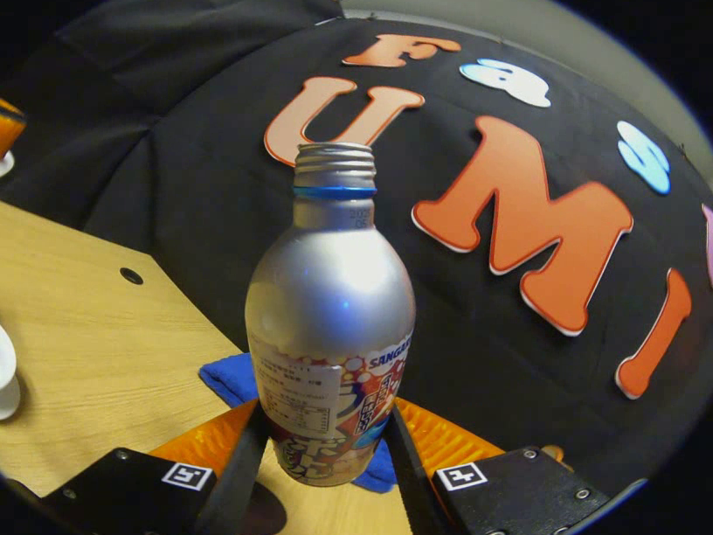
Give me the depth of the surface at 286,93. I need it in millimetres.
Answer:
Roughly 543 millimetres.
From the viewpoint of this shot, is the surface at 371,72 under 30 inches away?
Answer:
yes
